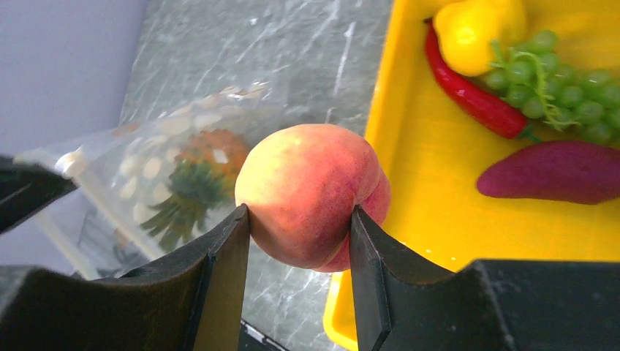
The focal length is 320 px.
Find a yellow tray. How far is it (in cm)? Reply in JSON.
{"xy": [439, 212], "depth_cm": 33.1}
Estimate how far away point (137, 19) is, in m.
0.677
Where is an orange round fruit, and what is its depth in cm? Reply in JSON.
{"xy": [310, 190], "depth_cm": 12.8}
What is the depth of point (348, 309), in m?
0.328
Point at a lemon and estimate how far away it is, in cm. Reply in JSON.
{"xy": [479, 30], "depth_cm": 27.2}
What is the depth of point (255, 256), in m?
0.449
